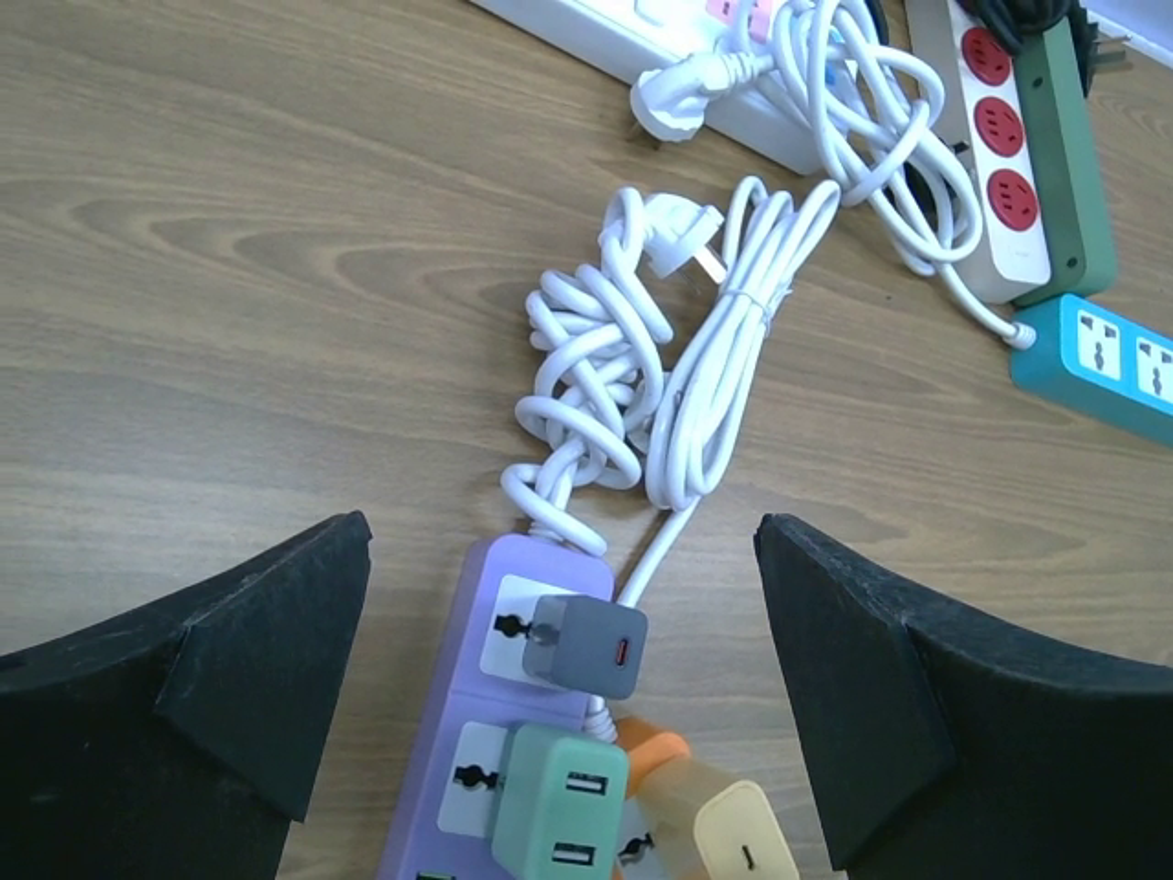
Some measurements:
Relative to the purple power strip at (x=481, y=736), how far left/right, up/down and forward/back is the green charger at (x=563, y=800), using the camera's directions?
Right: 1.1 inches, down: 0.2 inches, back: 1.3 inches
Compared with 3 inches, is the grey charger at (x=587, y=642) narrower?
Yes
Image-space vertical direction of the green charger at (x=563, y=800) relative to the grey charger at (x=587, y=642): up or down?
Down
